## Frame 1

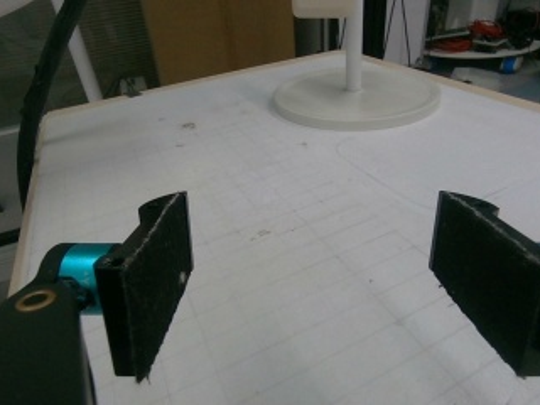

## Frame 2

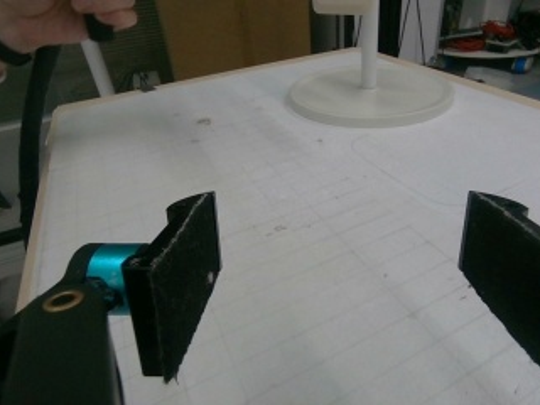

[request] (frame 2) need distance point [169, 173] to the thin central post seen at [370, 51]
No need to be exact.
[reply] 279 millimetres.
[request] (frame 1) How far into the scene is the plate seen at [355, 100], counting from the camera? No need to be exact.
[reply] 439 millimetres.
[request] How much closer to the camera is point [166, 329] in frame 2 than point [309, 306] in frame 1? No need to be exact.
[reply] 136 millimetres.
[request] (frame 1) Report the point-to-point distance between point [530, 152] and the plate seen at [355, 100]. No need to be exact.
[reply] 191 millimetres.
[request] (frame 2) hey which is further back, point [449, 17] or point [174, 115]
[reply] Point [449, 17].
